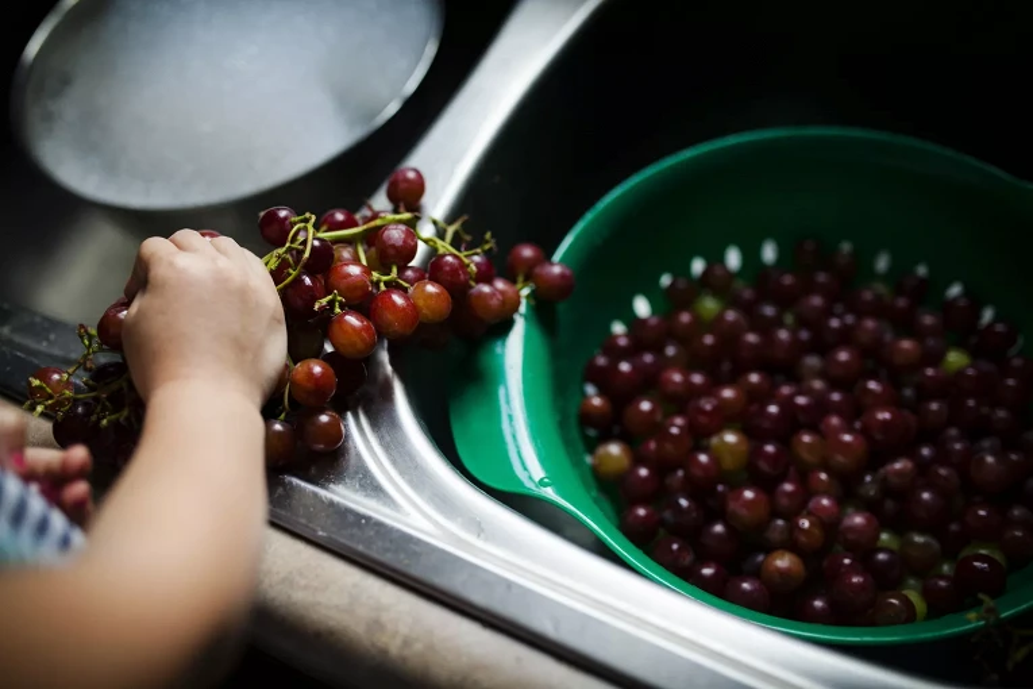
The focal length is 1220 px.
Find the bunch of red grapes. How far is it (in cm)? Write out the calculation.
Position in the image: (322, 310)
Edges: (34, 411), (532, 245)
Apparent size = √((532 - 34)² + (411 - 245)²) = 525 px
Real size ≈ 21.0 cm
Distance = focal length · real size / apparent size = 1220 · 21.0 / 525 = 48.8 cm
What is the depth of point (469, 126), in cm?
59.0
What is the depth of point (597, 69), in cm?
63.9
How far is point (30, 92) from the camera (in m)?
0.670
